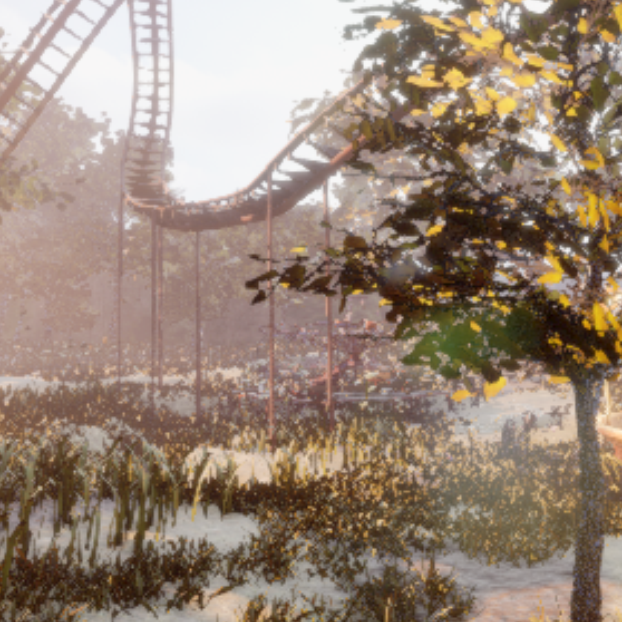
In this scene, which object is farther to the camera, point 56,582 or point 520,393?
point 520,393

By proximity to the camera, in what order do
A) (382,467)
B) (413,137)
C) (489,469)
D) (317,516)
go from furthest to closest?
(489,469)
(382,467)
(317,516)
(413,137)

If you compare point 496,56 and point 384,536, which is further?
point 384,536

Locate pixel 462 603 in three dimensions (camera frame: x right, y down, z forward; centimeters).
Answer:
(177, 325, 843)

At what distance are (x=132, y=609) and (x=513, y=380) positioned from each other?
41311mm

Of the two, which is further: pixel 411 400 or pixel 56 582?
pixel 411 400

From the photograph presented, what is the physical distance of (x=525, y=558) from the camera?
10.1 meters

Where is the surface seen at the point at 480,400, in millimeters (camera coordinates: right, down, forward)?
(9024, 4474, 37419)

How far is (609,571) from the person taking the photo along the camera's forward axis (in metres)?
9.44

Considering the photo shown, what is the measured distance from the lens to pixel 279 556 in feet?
32.5

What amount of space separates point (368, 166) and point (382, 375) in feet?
123

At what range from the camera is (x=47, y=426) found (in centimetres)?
2646

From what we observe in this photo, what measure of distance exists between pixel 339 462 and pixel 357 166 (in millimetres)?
17915

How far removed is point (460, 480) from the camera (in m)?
16.4

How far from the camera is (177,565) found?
917cm

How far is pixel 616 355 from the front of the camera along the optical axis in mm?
4360

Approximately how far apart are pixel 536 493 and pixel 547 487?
97 centimetres

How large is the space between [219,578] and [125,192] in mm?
30146

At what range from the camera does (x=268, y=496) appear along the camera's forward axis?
44.9 feet

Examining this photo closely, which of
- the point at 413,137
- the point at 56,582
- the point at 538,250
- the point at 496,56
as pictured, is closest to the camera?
the point at 538,250

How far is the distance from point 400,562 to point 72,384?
129 feet

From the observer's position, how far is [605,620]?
805cm

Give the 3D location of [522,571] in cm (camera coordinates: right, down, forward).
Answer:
(283, 336, 961)
